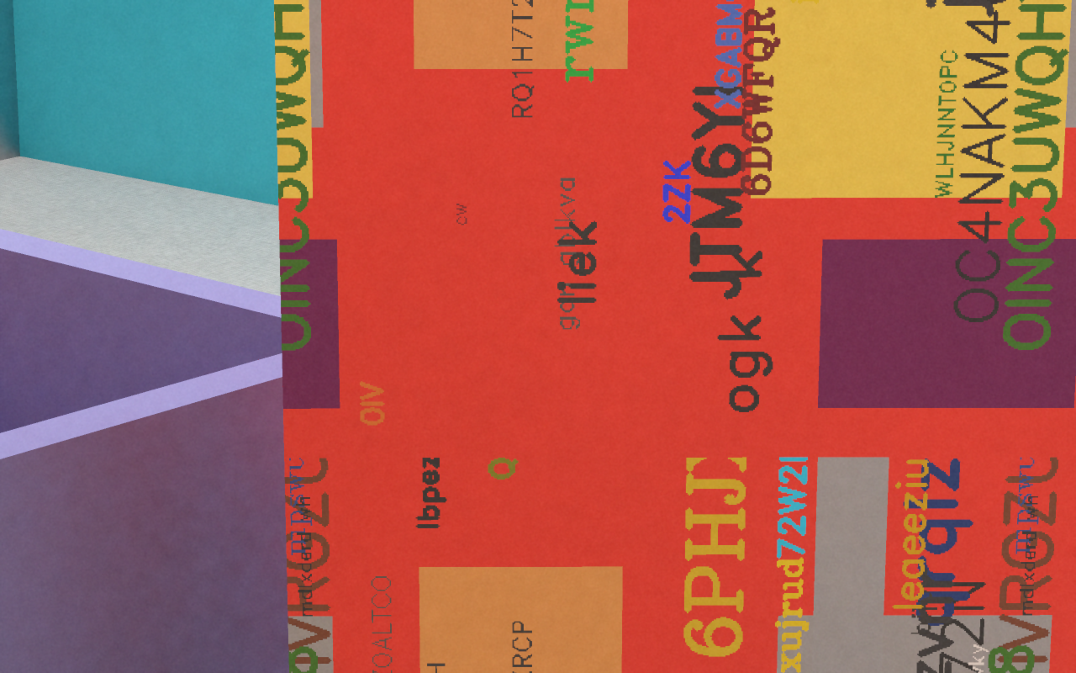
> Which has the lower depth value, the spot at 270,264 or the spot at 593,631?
the spot at 593,631
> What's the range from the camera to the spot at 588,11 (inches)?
20.2 inches
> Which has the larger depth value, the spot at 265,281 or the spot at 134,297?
the spot at 265,281
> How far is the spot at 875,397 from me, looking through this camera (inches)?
20.9 inches
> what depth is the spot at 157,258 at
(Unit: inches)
166.5 inches
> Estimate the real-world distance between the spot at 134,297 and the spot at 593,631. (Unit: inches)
7.5 inches
